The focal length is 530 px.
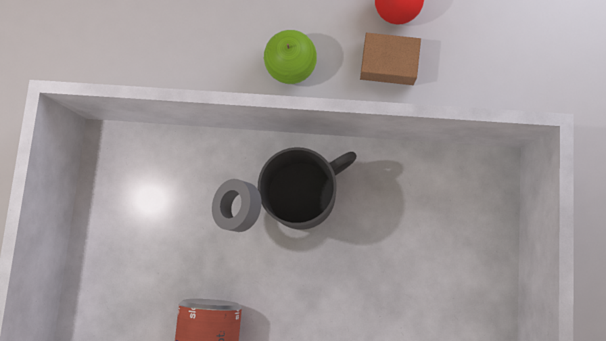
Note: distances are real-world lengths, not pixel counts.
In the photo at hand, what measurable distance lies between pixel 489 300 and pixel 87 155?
54.8cm

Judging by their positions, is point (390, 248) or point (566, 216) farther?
point (390, 248)

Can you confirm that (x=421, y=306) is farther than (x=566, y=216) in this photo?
Yes

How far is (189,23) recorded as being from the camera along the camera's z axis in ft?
2.40

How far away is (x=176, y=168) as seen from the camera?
2.284 feet

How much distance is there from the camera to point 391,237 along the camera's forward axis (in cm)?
66.9

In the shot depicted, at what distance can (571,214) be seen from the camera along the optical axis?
54.8 centimetres

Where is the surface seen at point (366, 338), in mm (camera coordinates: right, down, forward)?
(78, 206, 651)

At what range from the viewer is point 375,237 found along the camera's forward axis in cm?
66.9

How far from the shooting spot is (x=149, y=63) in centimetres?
72.4

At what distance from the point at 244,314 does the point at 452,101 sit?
1.255ft

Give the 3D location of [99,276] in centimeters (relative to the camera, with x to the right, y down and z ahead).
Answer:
(-26.1, 13.5, 67.9)

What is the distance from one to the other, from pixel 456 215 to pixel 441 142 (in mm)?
95

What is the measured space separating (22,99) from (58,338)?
323mm

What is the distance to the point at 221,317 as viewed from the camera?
1.957ft

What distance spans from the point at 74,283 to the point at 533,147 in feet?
1.95

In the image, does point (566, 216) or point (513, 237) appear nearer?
point (566, 216)

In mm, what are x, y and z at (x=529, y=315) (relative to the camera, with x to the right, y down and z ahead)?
(260, 166, 609)

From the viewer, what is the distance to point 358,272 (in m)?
0.66

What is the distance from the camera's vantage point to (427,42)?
710 millimetres

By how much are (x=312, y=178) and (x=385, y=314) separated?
0.19 meters
